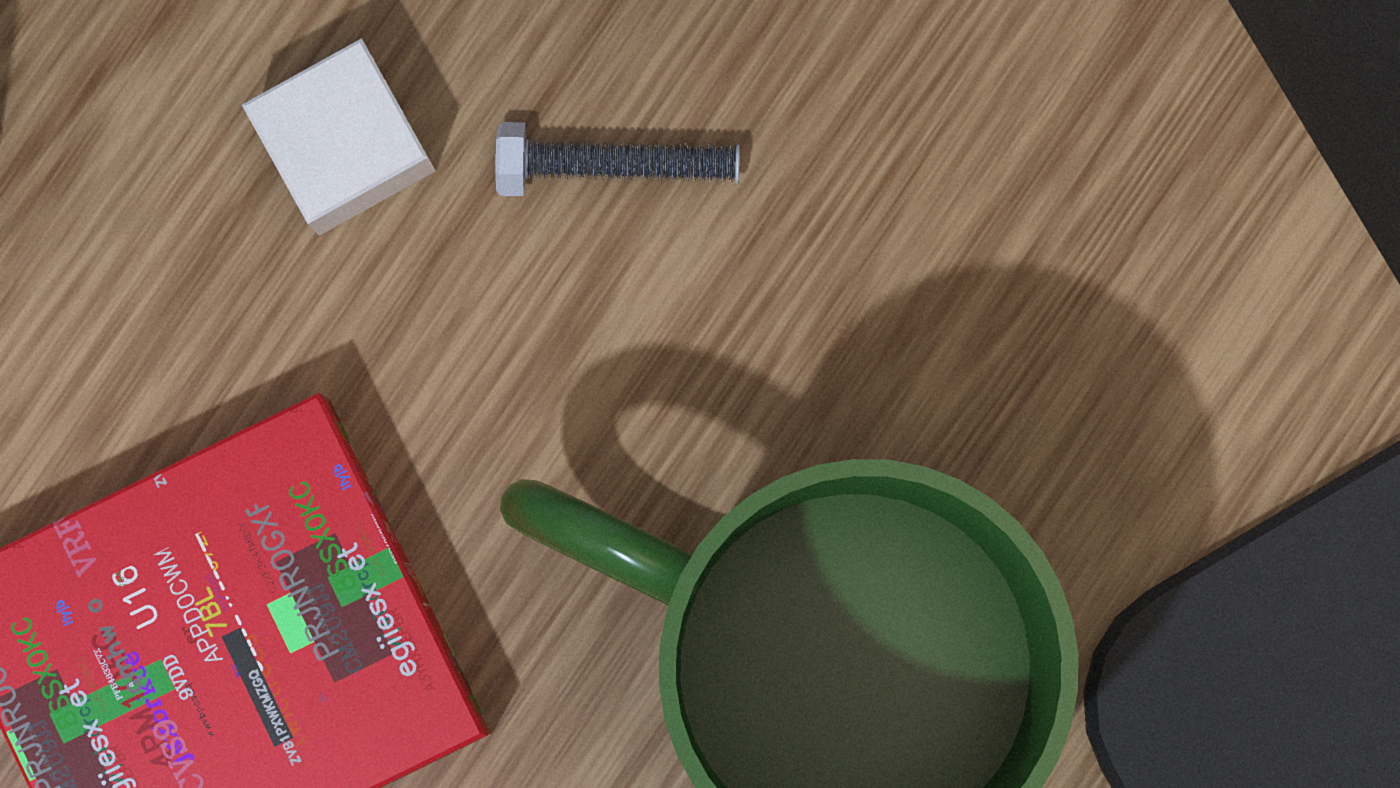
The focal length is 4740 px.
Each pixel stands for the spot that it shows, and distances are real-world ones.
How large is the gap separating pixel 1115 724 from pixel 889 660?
1.78 inches

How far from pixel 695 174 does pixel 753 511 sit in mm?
107

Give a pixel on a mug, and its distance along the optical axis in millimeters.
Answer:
[845,630], 918 millimeters

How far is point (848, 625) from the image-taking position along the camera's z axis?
91.8cm

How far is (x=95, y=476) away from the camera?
92.4 cm

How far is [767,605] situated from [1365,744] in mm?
118

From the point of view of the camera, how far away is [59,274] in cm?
92.7

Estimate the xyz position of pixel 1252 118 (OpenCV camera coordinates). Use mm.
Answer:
(108, -54, 927)

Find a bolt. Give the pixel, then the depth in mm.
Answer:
[602, 161], 919 mm

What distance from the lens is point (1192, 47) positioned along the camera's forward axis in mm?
928

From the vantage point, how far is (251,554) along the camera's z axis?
89.6 centimetres

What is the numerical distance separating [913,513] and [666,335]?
0.060 m

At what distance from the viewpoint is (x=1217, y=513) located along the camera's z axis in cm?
92.3

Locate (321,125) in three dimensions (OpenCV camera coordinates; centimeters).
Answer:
(-7.2, -5.1, 90.2)

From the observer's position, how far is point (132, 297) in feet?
3.040

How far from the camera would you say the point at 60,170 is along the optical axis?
92.8cm
